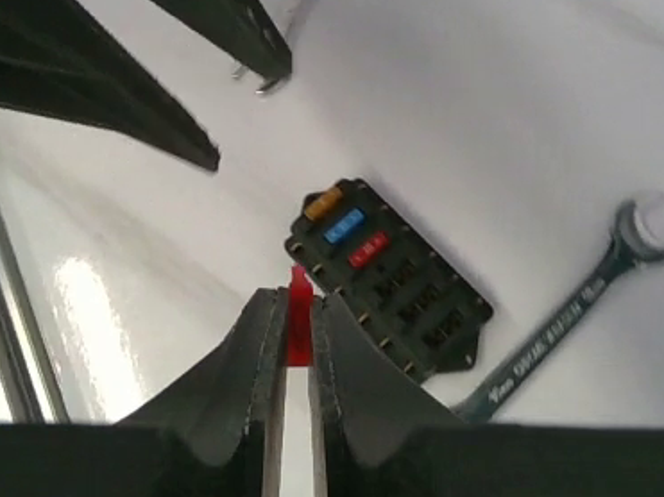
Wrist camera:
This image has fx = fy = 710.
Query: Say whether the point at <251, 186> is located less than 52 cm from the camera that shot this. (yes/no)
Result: yes
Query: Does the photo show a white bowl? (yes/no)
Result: no
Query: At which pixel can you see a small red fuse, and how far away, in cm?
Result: <301, 301>, 12.9 cm
